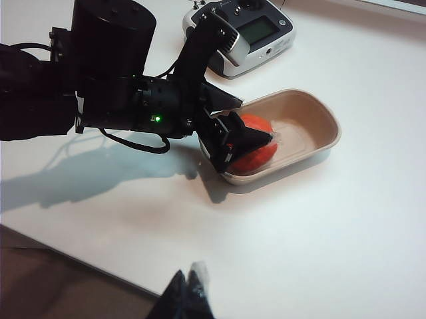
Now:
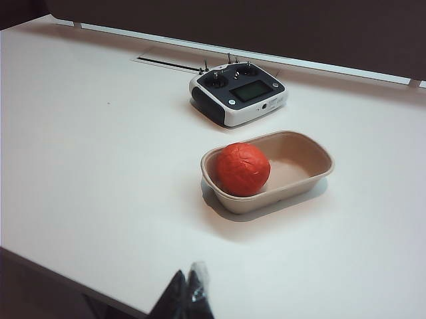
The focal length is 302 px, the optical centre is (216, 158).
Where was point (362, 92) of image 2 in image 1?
[379, 26]
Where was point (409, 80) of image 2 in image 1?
out of view
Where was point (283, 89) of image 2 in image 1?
[290, 27]
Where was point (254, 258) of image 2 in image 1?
[253, 234]
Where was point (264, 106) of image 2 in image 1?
[268, 50]
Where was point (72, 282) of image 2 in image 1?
[78, 262]
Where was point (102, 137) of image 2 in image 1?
hidden
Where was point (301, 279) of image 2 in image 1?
[297, 255]
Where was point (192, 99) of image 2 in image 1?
[186, 38]
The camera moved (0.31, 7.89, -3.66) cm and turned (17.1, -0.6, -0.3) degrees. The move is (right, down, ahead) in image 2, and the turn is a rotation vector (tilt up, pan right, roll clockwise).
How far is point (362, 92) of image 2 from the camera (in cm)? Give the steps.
Same point in image 1: (379, 26)
Lens distortion: small
With the camera's turn undone = (379, 26) rotated by (-17.1, 0.6, 0.3) degrees = (371, 124)
Parallax in y = 124 - 92 = 32 px
Pixels from centre = 124 - 158 = -34 px
Depth = (focal length · move down - pixels from centre · move ahead) / parallax = (302 · 7.89 - (-34) · (-3.66)) / 32 = (2382.78 - 124.44) / 32 = 2258.34 / 32 = 70.6 cm
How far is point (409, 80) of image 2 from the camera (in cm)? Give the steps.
Same point in image 1: out of view, so can't triangulate
Depth ≈ 72.8 cm
